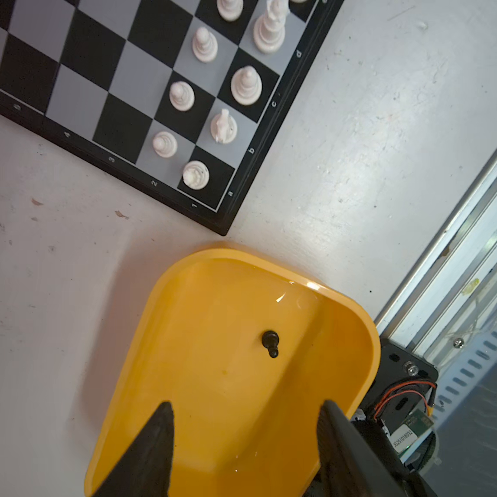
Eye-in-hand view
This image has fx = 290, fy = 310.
### Need the left-right offset of the shallow yellow plastic tray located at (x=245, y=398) wrt the fingertips.
5 mm to the right.

### Are my fingertips within 100 mm of the board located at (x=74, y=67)? Write 1 for yes and 0 for no.
0

### Project the fingertip-to-shallow yellow plastic tray vector onto the approach axis: how long is it?
About 134 mm.

